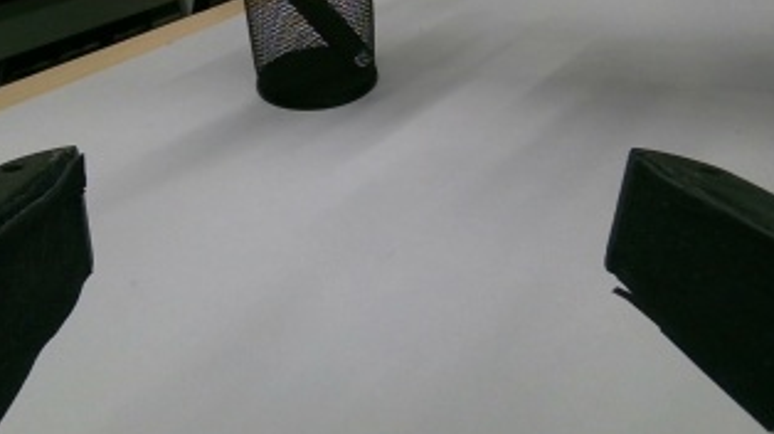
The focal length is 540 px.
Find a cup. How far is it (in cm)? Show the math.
Location: (316, 75)
Opposite edges: (247, 12), (373, 12)
Span in the image = 373 - 247 = 126 px
Physical span ≈ 7.6 cm
Distance from the camera = focal length * physical span / span in the image = 540 * 7.6 / 126 = 32.6 cm
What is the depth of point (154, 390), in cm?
19.0
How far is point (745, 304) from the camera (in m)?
0.07
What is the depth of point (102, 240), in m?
0.26
